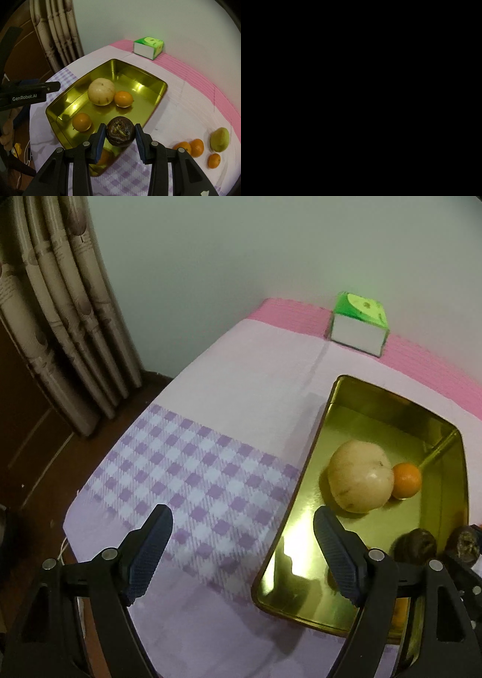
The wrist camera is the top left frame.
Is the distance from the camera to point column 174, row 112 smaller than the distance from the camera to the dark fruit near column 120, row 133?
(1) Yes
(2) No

2

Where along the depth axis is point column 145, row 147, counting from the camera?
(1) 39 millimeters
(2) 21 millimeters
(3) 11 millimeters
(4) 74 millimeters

4

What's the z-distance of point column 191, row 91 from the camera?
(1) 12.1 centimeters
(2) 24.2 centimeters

2

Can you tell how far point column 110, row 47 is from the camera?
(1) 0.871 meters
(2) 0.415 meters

2

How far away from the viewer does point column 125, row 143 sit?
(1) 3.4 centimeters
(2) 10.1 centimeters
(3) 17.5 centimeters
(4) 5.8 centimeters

2

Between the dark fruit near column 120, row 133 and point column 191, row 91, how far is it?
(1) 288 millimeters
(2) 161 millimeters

1

